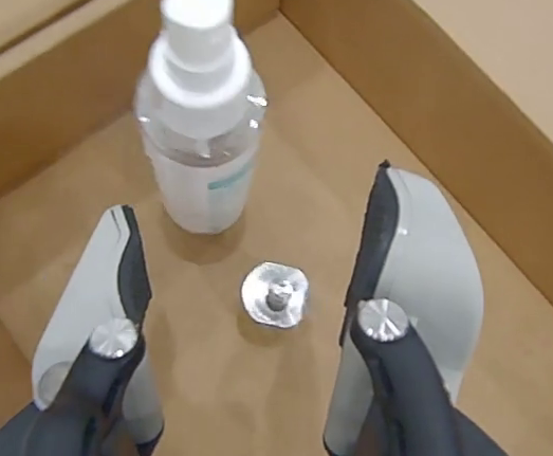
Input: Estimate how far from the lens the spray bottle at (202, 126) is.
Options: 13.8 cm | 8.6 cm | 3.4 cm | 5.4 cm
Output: 13.8 cm
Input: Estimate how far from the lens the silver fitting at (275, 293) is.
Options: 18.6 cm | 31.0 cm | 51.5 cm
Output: 18.6 cm
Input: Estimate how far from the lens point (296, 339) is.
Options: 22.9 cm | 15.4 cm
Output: 22.9 cm
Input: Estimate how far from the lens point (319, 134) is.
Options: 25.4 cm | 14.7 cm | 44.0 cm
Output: 25.4 cm
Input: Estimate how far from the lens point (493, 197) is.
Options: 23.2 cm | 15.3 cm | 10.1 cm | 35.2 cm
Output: 23.2 cm
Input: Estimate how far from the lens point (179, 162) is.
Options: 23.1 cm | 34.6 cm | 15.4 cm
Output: 15.4 cm
